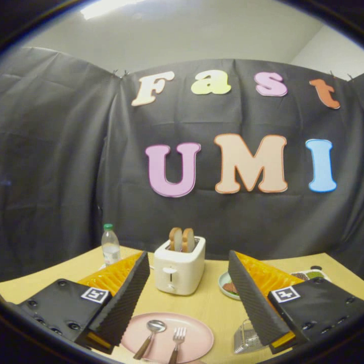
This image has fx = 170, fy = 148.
- How far is the point at (x=209, y=240) from where the picture was taken? No need to be exact. Say it as you would aloud.
- Twenty-nine inches.
- What distance is there between the point at (x=251, y=72) and the white toaster near (x=179, y=272)? No need to be exact. Say it as you would aloud.
- Forty-six inches.
- what depth is the white toaster near (x=179, y=272) at
No need to be exact. Say it as you would aloud.
- Fifteen inches.
- I need to know which is nearer the camera, the point at (x=192, y=270) or the point at (x=286, y=112).
- The point at (x=192, y=270).
- Give the depth of the point at (x=190, y=129) relative to the camera. No need to be exact. Say it as you would aloud.
- Thirty-one inches.
